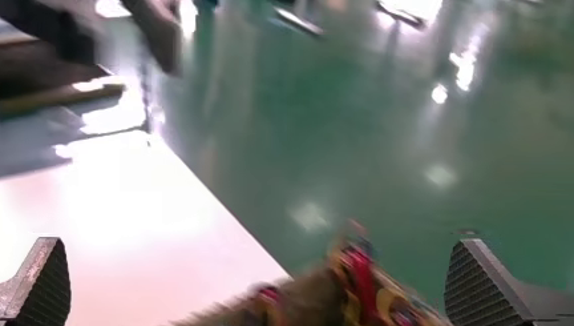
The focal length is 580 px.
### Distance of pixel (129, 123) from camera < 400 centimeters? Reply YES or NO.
YES

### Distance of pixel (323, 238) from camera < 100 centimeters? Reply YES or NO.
NO

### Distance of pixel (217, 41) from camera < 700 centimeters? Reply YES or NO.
YES

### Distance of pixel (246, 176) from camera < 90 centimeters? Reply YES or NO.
NO

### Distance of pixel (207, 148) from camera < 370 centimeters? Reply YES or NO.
YES

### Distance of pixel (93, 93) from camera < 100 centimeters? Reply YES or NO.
NO

